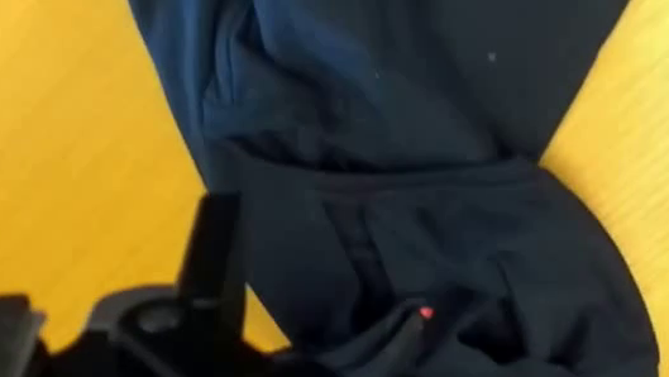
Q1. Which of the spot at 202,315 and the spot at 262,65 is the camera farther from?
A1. The spot at 262,65

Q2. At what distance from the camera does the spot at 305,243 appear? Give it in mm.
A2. 440 mm

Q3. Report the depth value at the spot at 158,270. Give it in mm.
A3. 485 mm

